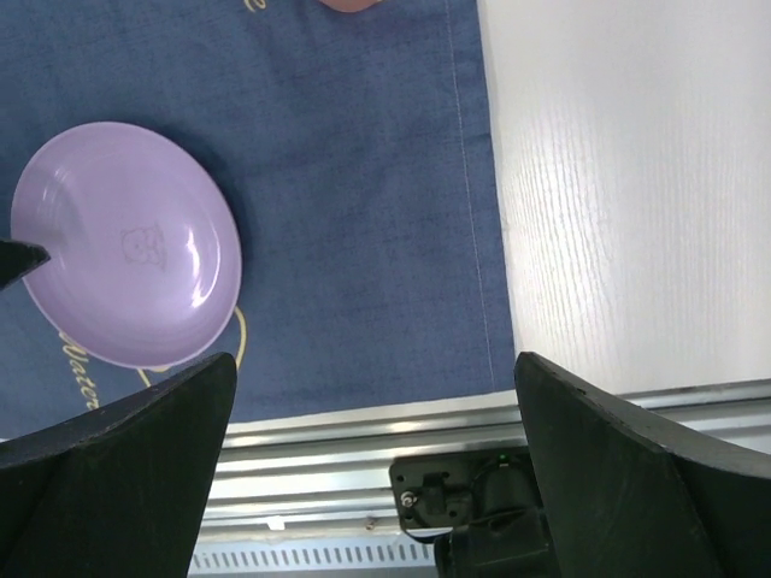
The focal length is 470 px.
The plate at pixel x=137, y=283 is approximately 19.7 centimeters in width.
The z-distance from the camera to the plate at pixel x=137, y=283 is 40.3 centimeters.
